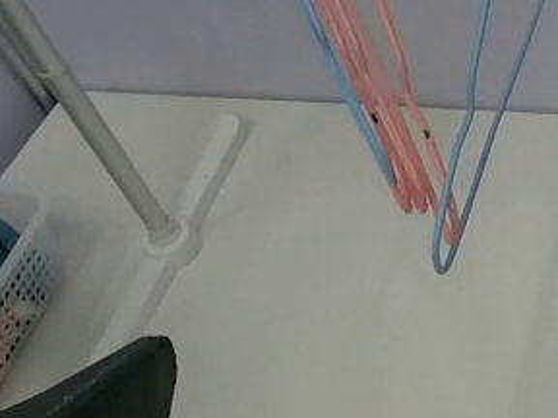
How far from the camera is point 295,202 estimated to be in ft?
2.729

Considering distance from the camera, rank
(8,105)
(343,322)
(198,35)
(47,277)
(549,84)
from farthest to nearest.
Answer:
(8,105), (198,35), (47,277), (549,84), (343,322)

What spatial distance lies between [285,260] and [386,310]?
0.131m

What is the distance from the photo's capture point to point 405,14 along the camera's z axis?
77.7cm

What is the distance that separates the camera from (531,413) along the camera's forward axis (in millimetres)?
584

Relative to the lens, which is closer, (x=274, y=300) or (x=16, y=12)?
(x=16, y=12)

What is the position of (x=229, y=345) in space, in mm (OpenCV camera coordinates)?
(-46, 131, 736)

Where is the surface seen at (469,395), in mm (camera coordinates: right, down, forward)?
(159, 157, 614)

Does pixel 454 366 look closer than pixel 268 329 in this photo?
Yes

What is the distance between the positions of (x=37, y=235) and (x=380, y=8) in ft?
1.338

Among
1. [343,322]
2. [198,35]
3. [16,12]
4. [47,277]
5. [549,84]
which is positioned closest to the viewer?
[16,12]

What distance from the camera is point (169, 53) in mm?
978

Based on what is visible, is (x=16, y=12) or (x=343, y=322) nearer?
(x=16, y=12)

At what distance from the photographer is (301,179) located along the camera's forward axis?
2.796 feet

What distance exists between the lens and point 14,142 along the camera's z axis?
111.6cm

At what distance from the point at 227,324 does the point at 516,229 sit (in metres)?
0.296

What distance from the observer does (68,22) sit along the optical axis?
100.7cm

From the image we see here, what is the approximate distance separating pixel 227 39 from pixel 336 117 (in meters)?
0.154

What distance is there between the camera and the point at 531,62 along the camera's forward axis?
75.4cm

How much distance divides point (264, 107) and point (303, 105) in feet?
0.168

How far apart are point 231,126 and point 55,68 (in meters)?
0.293

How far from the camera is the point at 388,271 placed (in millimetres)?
728

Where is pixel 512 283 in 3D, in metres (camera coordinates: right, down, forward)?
(0.213, 0.068, 0.670)
